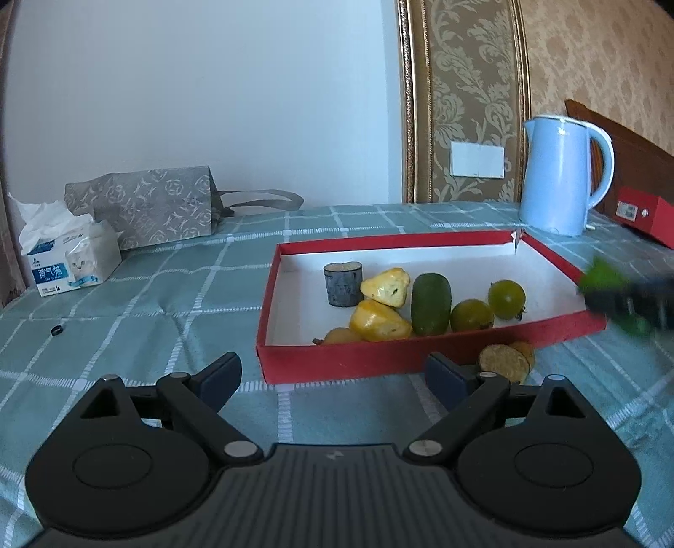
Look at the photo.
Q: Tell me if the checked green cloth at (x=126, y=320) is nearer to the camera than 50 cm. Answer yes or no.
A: yes
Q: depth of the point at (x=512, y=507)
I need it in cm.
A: approx. 3.8 cm
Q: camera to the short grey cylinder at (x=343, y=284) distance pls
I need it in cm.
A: approx. 27.4 cm
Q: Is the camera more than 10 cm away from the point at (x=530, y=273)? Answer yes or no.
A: yes
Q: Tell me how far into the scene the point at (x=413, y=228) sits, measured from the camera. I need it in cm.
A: approx. 50.2 cm
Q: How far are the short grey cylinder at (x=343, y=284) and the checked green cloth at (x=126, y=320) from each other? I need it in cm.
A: approx. 22.4 cm
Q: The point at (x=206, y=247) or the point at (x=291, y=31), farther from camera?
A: the point at (x=291, y=31)
